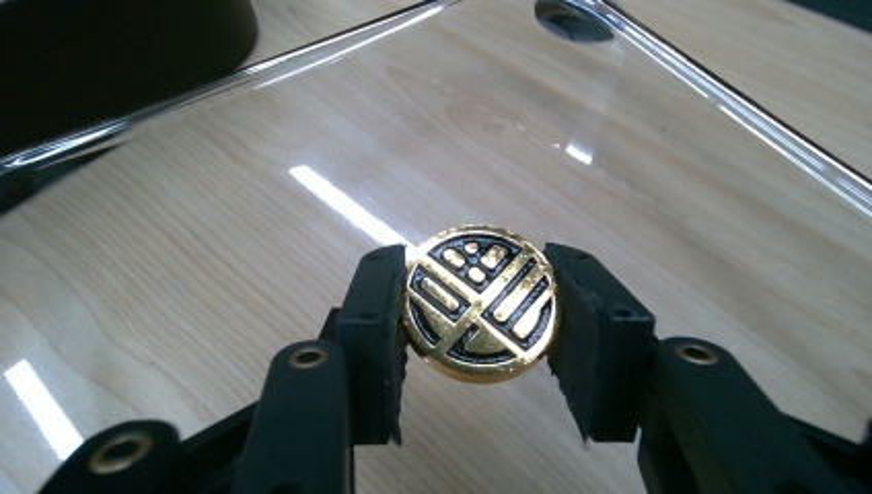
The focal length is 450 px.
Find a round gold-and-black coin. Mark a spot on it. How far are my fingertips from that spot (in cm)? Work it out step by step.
Where the fingertips would meet: pixel (470, 281), depth ≈ 11.2 cm
Round gold-and-black coin: pixel (480, 305), depth ≈ 8.8 cm
Forward = object depth − fingertip depth = 8.8 − 11.2 = -2.4 cm
Right of the fingertips ≈ 0.0 cm
Down from the fingertips ≈ 0.3 cm
Distance = √(forward² + right² + down²) = √((-2.4)² + 0.0² + 0.3²) = 2.4 cm
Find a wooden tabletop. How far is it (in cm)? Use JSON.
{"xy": [124, 268], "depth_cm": 16.6}
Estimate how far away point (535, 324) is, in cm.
8.6
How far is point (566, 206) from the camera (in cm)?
18.0
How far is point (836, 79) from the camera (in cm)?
21.8
